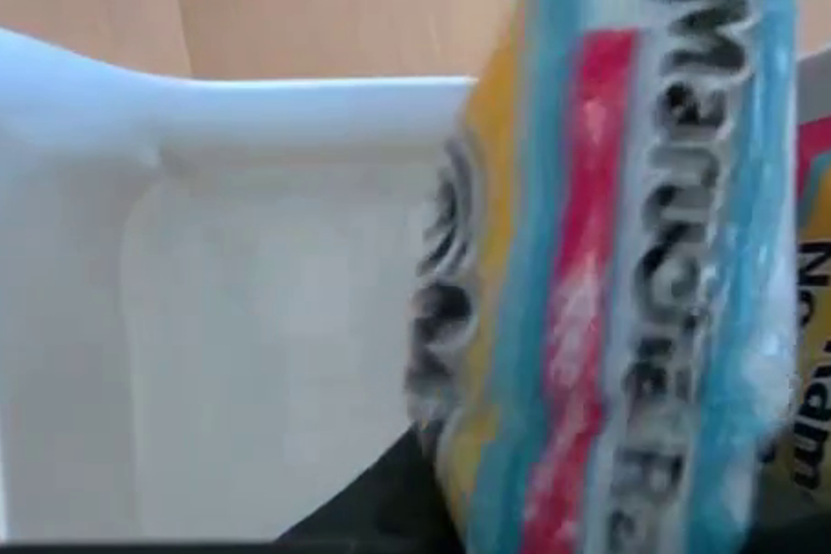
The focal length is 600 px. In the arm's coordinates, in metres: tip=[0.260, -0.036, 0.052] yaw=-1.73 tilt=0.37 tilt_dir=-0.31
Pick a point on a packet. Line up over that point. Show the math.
Packet: at (602, 367)
Spot straight below the gripper: (525, 426)
Error right in the picture ≈ 0.000 m
Error up in the picture ≈ 0.014 m
Picture right, in the arm's axes = (cos(yaw), sin(yaw)) = (cos(-1.73), sin(-1.73)) = (-0.159, -0.987)
Picture up, in the arm's axes = (-sin(yaw), cos(yaw)) = (0.987, -0.159)
Move = error right * picture right + error up * picture up = 0.000 * (-0.159, -0.987) + 0.014 * (0.987, -0.159) = (0.014, -0.002) m
New position = tip + move = (0.260, -0.036) + (0.014, -0.002) = (0.274, -0.038) m
Distance to move = sqrt(0.014^2 + (-0.002)^2) = 0.014 m
Lined up already (within 0.02 m)? 0.014 < 0.02, so yes
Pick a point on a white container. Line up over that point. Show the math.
White container: at (155, 222)
Spot straight below the gripper: (525, 426)
Error right in the picture ≈ -0.088 m
Error up in the picture ≈ 0.044 m
Picture right, in the arm's axes = (cos(yaw), sin(yaw)) = (cos(-1.73), sin(-1.73)) = (-0.159, -0.987)
Picture up, in the arm's axes = (-sin(yaw), cos(yaw)) = (0.987, -0.159)
Move = error right * picture right + error up * picture up = -0.088 * (-0.159, -0.987) + 0.044 * (0.987, -0.159) = (0.057, 0.080) m
New position = tip + move = (0.260, -0.036) + (0.057, 0.080) = (0.317, 0.044) m
Distance to move = sqrt(0.057^2 + 0.080^2) = 0.098 m
Lined up already (within 0.02 m)? 0.098 >= 0.02, so no
